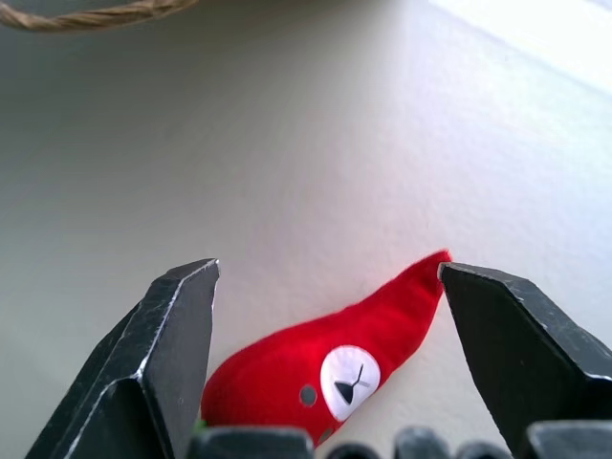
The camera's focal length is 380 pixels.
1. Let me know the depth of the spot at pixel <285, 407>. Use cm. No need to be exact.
13
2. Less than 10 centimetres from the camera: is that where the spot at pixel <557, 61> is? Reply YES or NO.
NO
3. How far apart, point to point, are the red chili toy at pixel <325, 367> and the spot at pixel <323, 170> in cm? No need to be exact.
10
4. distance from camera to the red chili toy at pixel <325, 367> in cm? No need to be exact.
14
